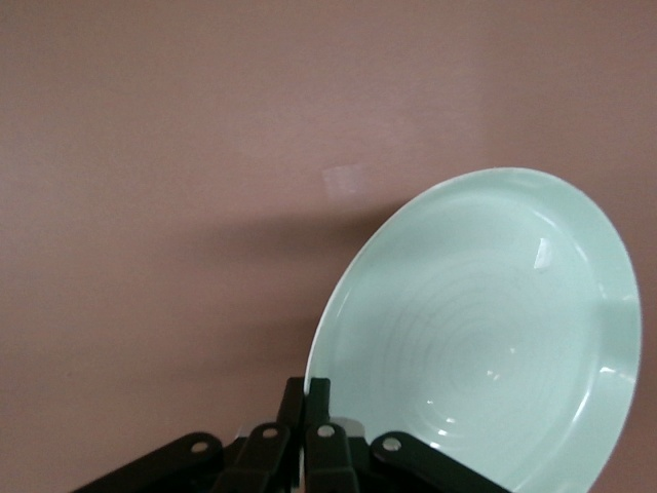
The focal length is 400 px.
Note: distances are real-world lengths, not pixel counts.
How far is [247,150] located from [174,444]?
0.190 meters

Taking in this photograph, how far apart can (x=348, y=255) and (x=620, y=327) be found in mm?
153

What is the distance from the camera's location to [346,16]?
242 millimetres

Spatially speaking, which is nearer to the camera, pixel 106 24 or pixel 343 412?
pixel 343 412

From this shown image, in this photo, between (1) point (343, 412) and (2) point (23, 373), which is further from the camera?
(2) point (23, 373)

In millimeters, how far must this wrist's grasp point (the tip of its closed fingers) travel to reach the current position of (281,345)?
119

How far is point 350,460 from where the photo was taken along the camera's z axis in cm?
10.1

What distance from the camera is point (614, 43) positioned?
237 millimetres

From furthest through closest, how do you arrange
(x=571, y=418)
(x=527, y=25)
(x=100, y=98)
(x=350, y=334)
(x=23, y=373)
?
(x=23, y=373), (x=100, y=98), (x=527, y=25), (x=571, y=418), (x=350, y=334)

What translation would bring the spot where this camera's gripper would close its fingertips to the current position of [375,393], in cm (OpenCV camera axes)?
(2.9, 0.0, 0.8)

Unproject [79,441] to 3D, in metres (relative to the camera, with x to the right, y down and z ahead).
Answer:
(-0.194, 0.147, 0.304)

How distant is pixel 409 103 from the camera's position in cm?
24.9

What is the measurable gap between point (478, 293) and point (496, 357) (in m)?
0.034

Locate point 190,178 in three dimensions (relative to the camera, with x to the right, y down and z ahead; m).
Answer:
(-0.094, -0.048, 0.264)

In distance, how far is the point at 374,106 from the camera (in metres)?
0.250

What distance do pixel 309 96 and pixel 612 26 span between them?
0.185 m

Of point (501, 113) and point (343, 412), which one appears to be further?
point (501, 113)

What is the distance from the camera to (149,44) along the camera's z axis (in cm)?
25.1

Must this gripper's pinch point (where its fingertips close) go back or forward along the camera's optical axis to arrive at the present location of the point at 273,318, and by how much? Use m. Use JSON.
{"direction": "forward", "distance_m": 0.113}

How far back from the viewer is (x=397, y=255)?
16.3 centimetres

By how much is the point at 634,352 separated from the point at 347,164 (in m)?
0.182

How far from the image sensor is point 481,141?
251 millimetres

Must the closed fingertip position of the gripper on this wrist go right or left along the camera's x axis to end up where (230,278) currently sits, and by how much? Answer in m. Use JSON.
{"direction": "left", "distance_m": 0.059}

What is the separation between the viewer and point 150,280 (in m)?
0.278

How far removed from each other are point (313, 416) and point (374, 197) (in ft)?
0.529

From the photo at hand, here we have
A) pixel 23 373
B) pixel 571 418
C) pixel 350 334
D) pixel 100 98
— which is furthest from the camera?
pixel 23 373

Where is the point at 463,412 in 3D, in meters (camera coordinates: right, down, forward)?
(0.062, 0.076, 0.187)
